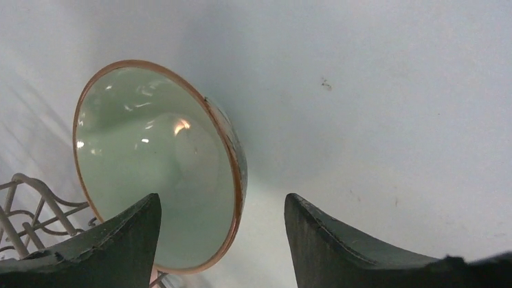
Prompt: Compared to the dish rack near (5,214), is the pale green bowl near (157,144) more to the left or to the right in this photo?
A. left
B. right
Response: B

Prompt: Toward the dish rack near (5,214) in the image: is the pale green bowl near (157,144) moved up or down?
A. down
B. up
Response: A

